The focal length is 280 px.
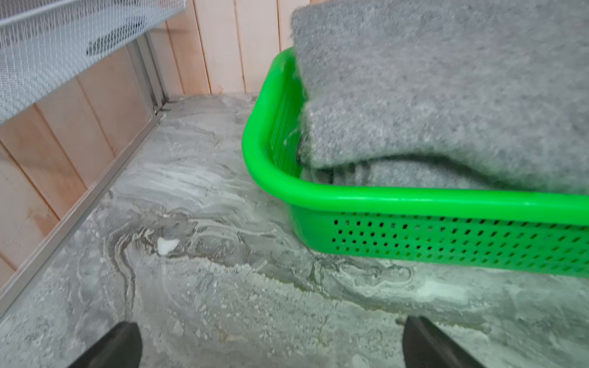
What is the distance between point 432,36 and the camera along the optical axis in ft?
0.731

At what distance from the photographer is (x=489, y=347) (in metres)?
0.190

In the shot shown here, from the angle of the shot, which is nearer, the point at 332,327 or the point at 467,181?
the point at 467,181

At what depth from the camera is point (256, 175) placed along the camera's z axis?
6.66 inches

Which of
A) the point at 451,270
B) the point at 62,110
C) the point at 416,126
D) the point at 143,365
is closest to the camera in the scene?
the point at 416,126

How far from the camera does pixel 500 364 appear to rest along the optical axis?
184 mm

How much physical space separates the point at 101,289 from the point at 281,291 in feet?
0.476

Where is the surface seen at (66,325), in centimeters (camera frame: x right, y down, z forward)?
(-16.9, 9.8, 19.8)

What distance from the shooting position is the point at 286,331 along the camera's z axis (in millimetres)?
196

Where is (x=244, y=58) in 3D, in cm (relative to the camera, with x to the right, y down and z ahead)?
(-8.9, -20.4, 47.1)

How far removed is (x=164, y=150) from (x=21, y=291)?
0.193m

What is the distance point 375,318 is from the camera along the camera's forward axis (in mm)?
203

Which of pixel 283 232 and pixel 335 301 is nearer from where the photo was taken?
pixel 335 301

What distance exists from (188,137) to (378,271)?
0.286m

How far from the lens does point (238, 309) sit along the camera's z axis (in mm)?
206

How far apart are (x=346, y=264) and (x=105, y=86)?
39.2 cm

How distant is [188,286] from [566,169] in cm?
24.1

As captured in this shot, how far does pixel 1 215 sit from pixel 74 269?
0.109 meters

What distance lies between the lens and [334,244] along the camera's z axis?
0.705 feet

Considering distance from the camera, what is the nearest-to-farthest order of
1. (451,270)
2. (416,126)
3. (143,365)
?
(416,126)
(143,365)
(451,270)

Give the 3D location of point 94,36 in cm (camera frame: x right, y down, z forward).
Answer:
(-19.2, -13.3, 24.6)

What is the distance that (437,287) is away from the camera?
218 mm
